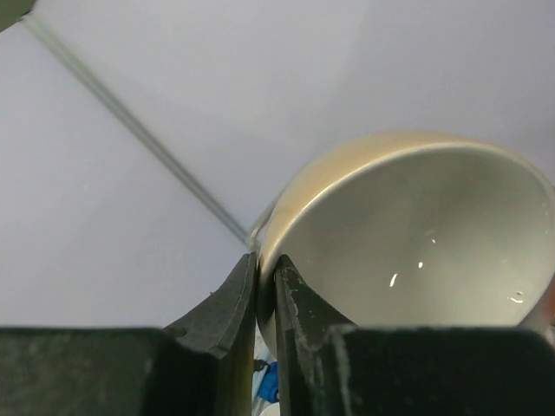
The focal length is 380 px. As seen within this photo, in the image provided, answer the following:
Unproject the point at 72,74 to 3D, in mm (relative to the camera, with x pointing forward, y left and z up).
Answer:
(914, 509, 332)

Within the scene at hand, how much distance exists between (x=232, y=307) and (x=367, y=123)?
2.341 ft

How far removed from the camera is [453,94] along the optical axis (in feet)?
2.11

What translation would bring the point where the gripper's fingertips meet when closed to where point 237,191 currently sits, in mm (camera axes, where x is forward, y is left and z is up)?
(933, 112, 68)

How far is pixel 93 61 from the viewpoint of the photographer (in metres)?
0.90

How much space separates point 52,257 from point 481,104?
0.91m

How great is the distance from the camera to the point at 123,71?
0.89 m

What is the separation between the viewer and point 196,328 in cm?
7.5

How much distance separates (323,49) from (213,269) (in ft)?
2.31

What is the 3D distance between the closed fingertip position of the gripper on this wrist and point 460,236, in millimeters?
98

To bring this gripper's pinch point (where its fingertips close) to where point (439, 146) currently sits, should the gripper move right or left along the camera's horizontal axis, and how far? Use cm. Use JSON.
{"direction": "right", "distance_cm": 6.0}

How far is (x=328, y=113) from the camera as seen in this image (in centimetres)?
76.8

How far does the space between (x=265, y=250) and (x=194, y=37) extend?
73.3 cm

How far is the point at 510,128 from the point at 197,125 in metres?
0.66

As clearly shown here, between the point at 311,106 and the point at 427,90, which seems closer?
the point at 427,90

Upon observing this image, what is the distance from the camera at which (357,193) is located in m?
0.17

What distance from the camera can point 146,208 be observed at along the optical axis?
1.00 meters

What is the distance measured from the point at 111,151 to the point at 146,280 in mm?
345

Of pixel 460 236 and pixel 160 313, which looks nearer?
pixel 460 236

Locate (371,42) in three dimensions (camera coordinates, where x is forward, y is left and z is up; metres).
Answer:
(0.627, -0.156, 0.275)

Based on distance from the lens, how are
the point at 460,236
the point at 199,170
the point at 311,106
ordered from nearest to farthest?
the point at 460,236 → the point at 311,106 → the point at 199,170

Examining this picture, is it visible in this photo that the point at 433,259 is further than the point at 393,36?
No

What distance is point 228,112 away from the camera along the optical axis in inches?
34.01

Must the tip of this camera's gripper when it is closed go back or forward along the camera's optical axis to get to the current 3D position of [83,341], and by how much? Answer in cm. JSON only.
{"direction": "back", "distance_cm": 11.6}

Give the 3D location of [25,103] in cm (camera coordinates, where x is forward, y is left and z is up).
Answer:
(82.9, 57.0, 23.7)

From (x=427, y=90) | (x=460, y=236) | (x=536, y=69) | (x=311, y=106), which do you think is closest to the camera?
(x=460, y=236)

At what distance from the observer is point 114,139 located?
3.158ft
